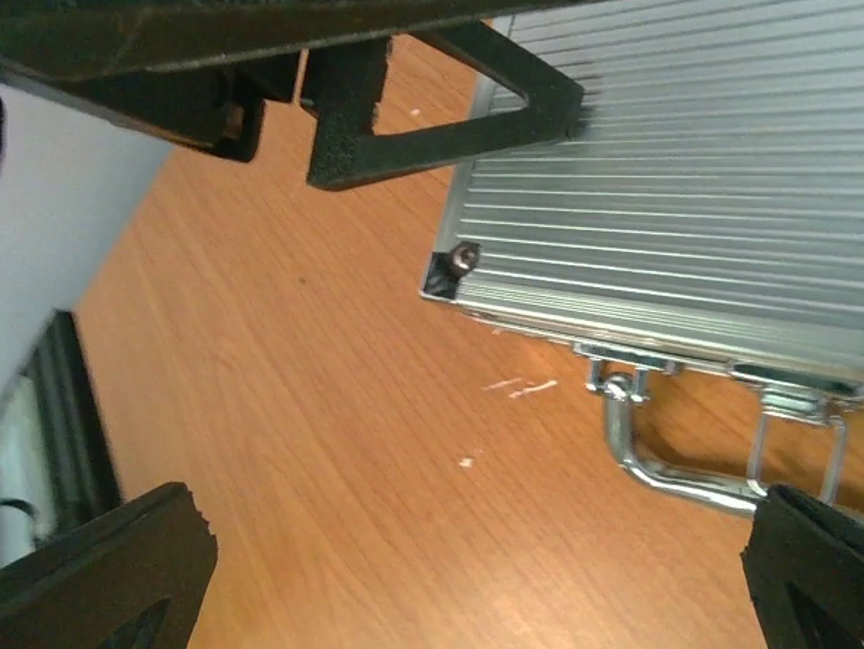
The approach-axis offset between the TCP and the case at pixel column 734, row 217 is 6 cm.
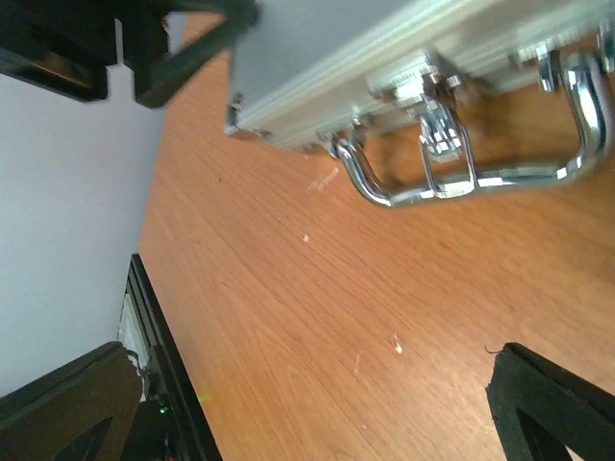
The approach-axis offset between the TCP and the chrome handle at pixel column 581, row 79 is 4 cm.
